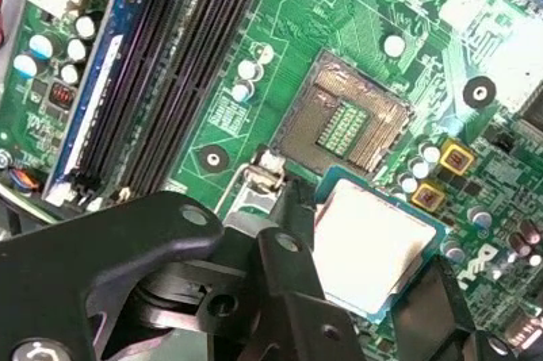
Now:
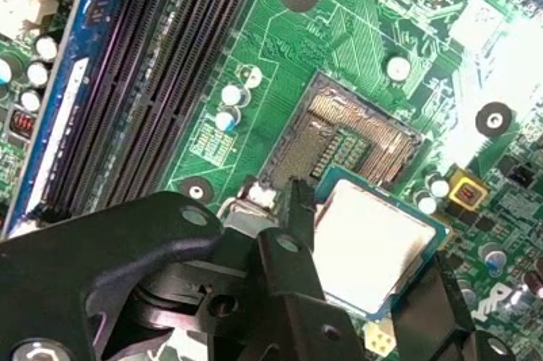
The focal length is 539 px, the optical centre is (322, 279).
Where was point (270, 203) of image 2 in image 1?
[279, 169]
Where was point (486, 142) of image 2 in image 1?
[473, 113]
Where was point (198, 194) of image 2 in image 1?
[215, 161]
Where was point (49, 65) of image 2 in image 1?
[88, 42]
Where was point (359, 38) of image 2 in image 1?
[359, 19]
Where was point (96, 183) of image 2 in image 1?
[124, 151]
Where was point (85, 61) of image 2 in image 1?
[120, 38]
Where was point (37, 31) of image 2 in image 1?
[75, 12]
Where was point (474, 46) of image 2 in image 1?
[461, 26]
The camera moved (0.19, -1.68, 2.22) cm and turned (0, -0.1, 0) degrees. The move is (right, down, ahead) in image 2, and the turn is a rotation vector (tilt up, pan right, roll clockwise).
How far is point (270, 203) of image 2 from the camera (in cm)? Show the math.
Match in image 1: (279, 169)
Lens distortion: small
Without the rotation = (279, 169) rotated by (0, 0.1, 0) degrees = (280, 169)
Disparity in y = 169 - 203 = -34 px
Pixels from centre = 169 - 279 = -110 px
Depth = (focal length * move down - pixels from centre * move ahead) / disparity = (539 * (-1.68) - (-110) * 2.22) / (-34) = (-905.52 - (-244.2)) / (-34) = -661.32 / (-34) = 19.5 cm
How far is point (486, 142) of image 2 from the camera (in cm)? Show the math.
Match in image 1: (473, 113)
Lens distortion: small
Without the rotation = (473, 113) rotated by (0, 0.1, 0) degrees = (474, 113)
Disparity in y = 113 - 142 = -29 px
Pixels from centre = 113 - 279 = -166 px
Depth = (focal length * move down - pixels from centre * move ahead) / disparity = (539 * (-1.68) - (-166) * 2.22) / (-29) = (-905.52 - (-368.52)) / (-29) = -537 / (-29) = 18.5 cm
